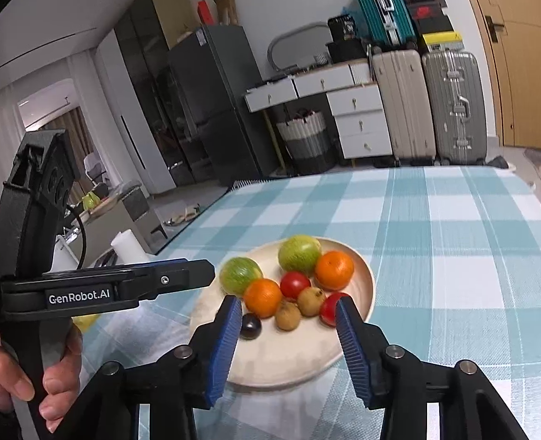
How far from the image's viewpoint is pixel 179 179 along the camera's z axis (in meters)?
2.83

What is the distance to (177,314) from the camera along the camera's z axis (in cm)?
31.8

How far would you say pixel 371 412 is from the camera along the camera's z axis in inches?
5.36

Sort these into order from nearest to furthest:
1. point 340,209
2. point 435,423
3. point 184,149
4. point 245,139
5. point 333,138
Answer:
point 435,423, point 340,209, point 333,138, point 245,139, point 184,149

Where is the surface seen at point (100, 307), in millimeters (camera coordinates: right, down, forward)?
(-95, 46, 113)

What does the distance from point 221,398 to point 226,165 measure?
2163mm

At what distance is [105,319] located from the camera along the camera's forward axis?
0.37 m

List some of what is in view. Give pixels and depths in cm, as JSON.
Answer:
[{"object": "dark plum", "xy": [251, 326], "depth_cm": 23.0}, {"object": "cream plate", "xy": [276, 364], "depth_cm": 20.2}, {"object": "white roll", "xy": [130, 246], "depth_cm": 61.6}]

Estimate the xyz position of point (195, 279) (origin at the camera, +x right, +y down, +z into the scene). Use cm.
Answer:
(-5.3, 4.0, 16.9)

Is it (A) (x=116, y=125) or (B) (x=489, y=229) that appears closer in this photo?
(B) (x=489, y=229)

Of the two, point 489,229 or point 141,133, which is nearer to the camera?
point 489,229

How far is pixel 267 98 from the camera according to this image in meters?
1.68

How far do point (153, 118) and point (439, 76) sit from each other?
8.749ft

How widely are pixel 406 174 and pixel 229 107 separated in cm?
172.7

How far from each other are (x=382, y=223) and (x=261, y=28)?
7.392ft

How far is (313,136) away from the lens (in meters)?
1.72

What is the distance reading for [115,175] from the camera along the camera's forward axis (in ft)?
9.35

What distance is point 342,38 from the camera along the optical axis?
1.25 m
